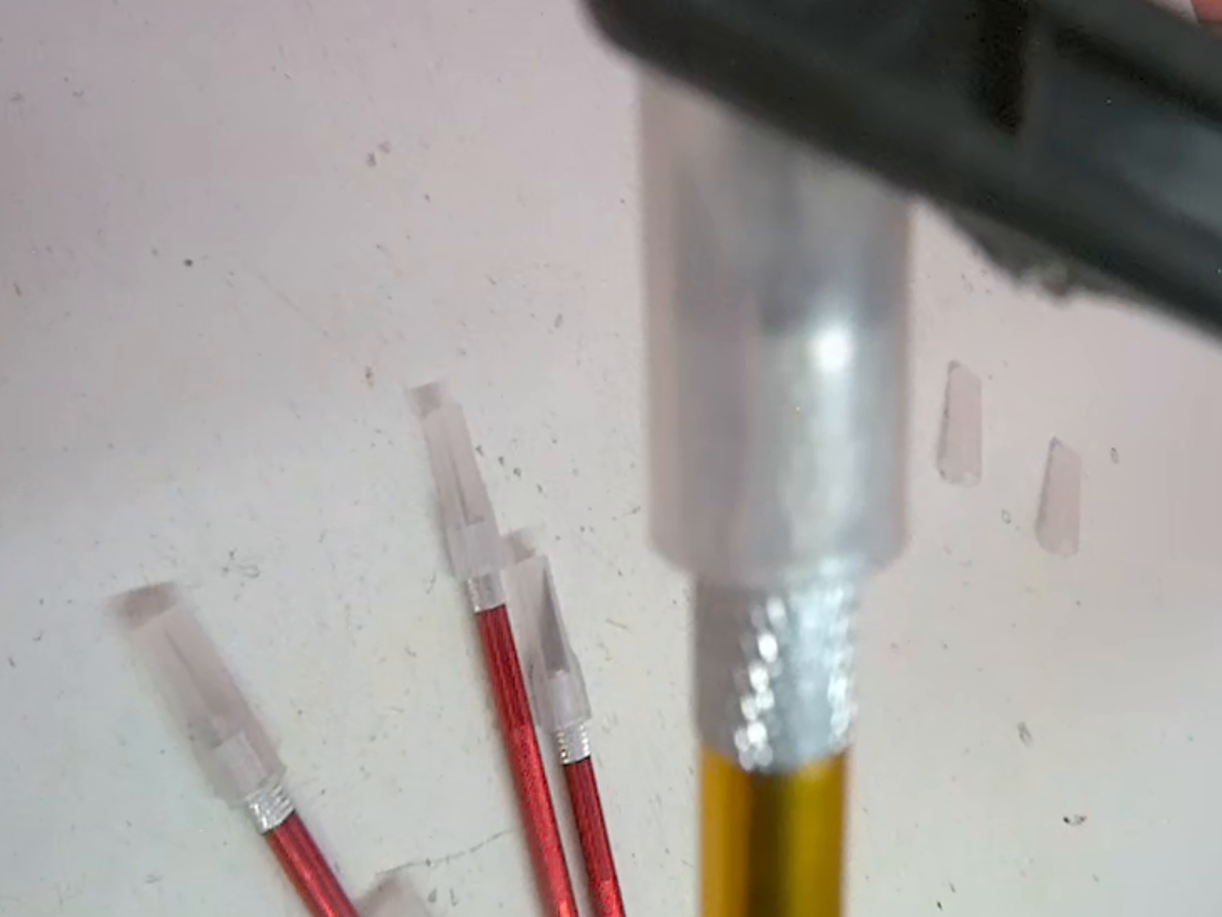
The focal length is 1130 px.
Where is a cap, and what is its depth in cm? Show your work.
Position in the image: (183, 663)
Endpoints: (139, 590), (278, 826)
Size in the image = sqrt((278 - 139)**2 + (826 - 590)**2) = 274 px
Real size ~ 5.4 cm
Distance from the camera = focal length * real size / size in the image = 1130 * 5.4 / 274 = 22.3 cm
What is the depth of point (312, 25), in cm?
29.0
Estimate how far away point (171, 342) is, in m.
0.249
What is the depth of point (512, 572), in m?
0.283
